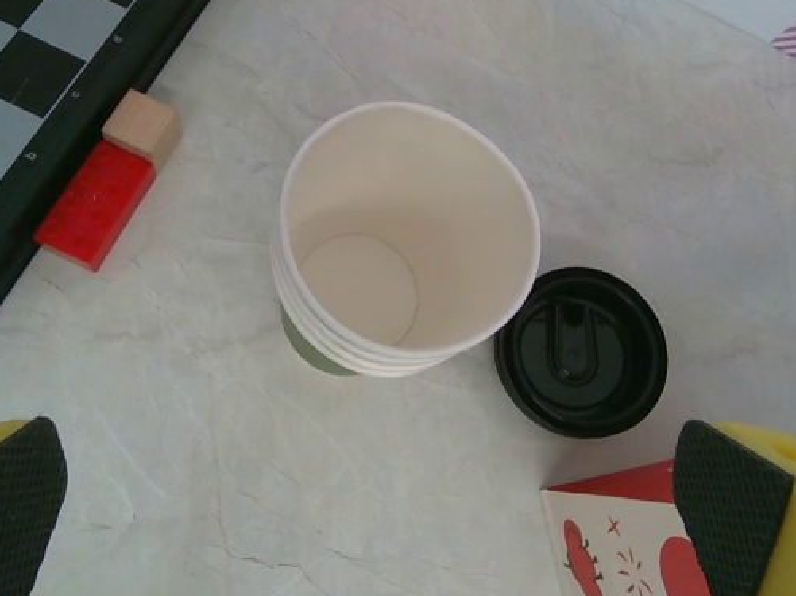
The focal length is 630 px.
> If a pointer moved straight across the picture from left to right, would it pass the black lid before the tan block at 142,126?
No.
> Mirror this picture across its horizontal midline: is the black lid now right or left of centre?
Right.
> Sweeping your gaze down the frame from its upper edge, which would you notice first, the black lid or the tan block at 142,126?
The tan block.
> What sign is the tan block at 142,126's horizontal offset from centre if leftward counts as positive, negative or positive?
Positive.
